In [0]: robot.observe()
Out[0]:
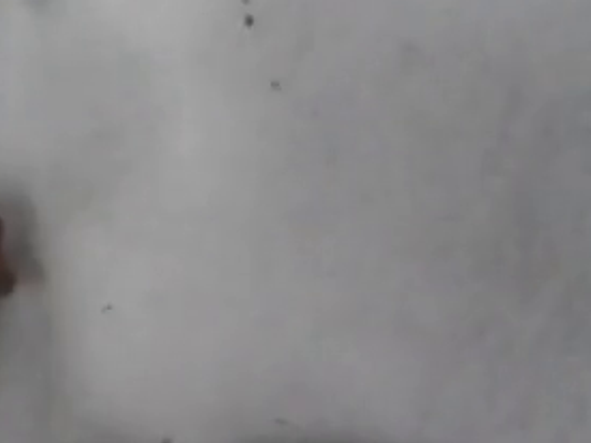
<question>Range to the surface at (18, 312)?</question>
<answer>12.6 cm</answer>
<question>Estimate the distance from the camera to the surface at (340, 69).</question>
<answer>12.5 cm</answer>
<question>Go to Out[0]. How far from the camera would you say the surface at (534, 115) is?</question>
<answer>12.3 cm</answer>
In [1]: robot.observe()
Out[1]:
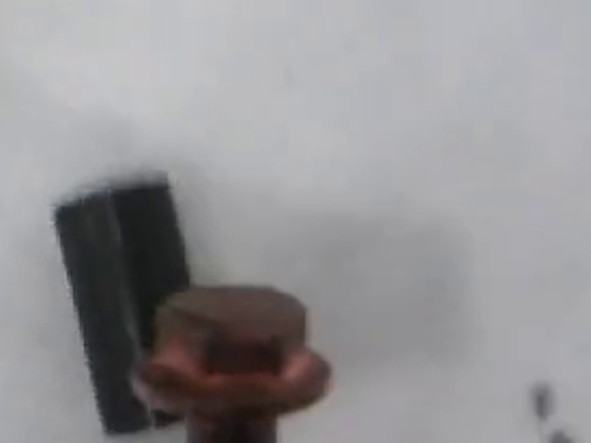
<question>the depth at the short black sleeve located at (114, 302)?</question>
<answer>14.0 cm</answer>
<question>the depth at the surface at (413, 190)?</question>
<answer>15.3 cm</answer>
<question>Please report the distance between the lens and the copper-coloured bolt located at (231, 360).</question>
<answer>9.5 cm</answer>
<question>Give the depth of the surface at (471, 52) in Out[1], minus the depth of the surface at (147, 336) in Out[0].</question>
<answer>2.8 cm</answer>
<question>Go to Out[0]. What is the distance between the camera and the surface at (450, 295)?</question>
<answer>12.2 cm</answer>
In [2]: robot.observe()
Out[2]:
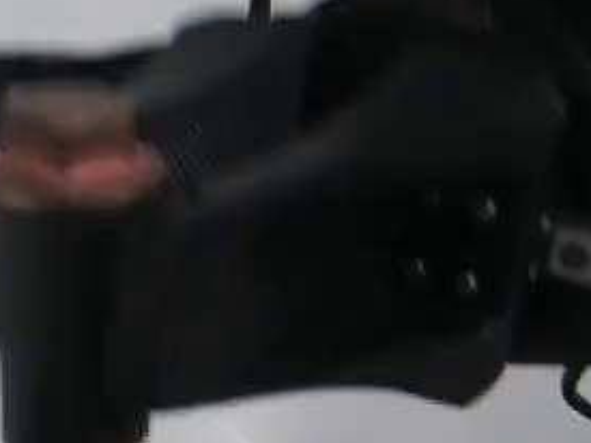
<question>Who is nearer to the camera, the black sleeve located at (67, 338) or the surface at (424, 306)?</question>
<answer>the black sleeve located at (67, 338)</answer>
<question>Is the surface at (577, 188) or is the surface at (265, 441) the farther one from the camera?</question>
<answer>the surface at (265, 441)</answer>
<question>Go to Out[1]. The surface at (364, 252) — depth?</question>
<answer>15.2 cm</answer>
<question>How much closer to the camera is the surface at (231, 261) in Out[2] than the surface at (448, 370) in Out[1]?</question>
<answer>2.9 cm</answer>
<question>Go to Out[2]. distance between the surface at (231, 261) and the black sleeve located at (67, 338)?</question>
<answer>2.3 cm</answer>
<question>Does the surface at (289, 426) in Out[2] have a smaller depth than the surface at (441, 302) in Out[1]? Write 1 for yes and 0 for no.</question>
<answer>0</answer>
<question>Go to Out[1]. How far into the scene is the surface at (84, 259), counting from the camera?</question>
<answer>14.1 cm</answer>
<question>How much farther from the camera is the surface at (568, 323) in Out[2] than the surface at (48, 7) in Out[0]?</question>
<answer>3.0 cm</answer>
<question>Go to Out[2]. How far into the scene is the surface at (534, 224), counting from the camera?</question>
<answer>14.2 cm</answer>
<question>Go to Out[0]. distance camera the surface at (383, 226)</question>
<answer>12.3 cm</answer>
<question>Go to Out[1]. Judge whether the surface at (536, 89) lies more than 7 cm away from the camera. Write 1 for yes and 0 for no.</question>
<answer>1</answer>
